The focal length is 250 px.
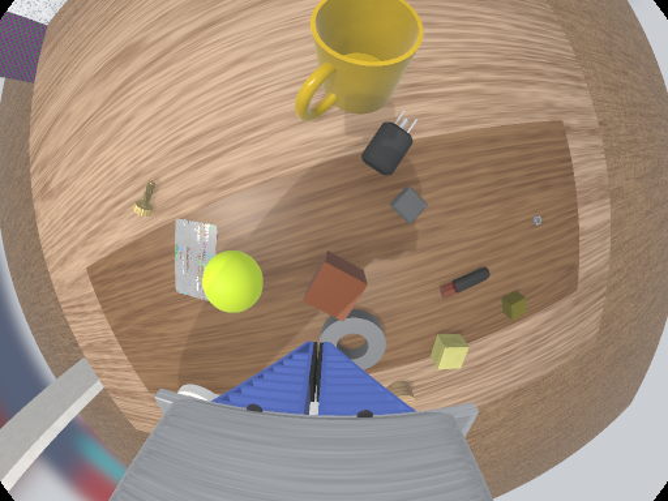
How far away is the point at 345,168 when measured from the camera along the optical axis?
0.218m

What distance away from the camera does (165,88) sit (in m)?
0.201

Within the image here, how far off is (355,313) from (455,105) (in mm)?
231

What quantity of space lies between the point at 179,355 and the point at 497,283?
0.405 metres

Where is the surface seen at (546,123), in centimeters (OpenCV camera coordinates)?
(24.6, -14.8, 19.3)

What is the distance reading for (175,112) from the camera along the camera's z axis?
209 mm

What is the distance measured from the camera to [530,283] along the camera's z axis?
9.35 inches

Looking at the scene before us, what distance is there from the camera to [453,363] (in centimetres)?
22.9

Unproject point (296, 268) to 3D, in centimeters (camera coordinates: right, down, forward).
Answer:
(-3.6, 1.7, 24.1)

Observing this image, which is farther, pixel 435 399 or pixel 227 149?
pixel 435 399

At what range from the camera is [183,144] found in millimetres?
217

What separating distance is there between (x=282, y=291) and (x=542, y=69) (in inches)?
16.26

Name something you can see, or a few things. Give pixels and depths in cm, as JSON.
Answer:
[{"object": "cube", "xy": [409, 204], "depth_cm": 20.2}, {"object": "ball", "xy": [232, 281], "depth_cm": 19.0}, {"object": "plug", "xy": [388, 146], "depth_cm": 18.4}, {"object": "block", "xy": [335, 286], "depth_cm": 20.2}, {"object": "card", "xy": [193, 255], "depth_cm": 24.1}]

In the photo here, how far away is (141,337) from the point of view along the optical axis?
0.898ft

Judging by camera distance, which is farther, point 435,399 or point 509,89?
point 435,399

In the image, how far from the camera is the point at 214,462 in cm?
4.0

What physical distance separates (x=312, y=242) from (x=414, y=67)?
202 millimetres
